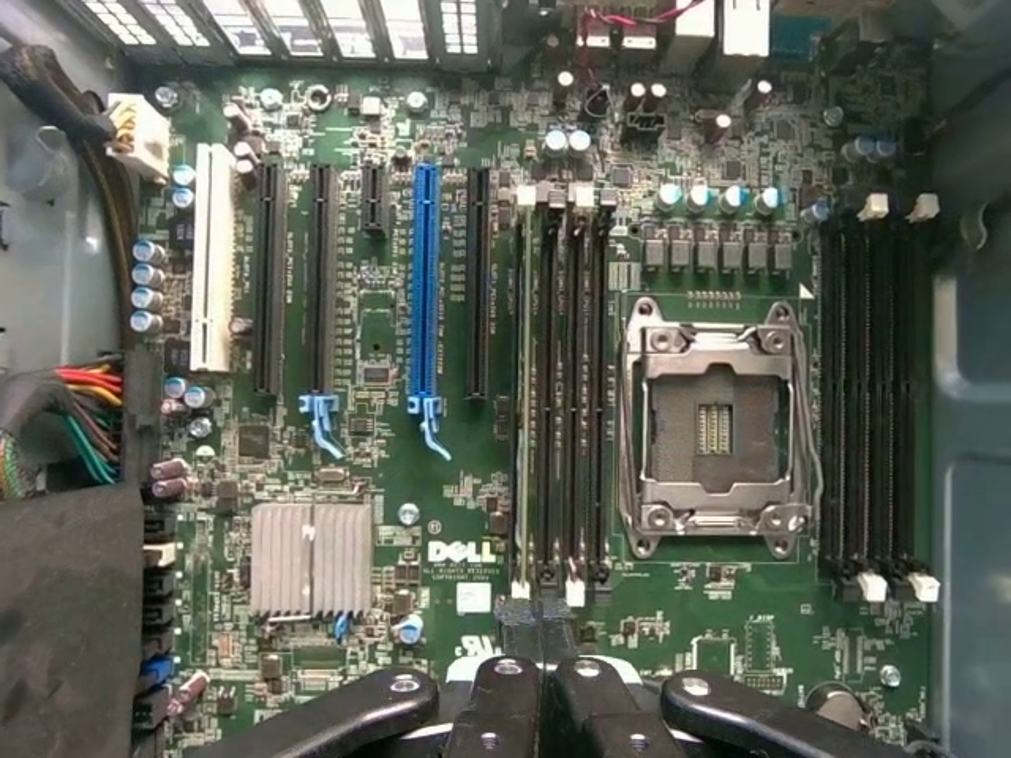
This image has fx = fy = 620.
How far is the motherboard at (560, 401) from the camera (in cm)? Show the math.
Actual size ≈ 30.3 cm
Edges: (161, 409), (923, 394)
Size in the image = sqrt((923 - 161)^2 + (409 - 394)^2) = 762 px
Distance = focal length * actual size / size in the image = 620 * 30.3 / 762 = 24.7 cm
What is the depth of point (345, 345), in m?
0.249
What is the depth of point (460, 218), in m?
0.252
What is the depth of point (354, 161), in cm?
25.1
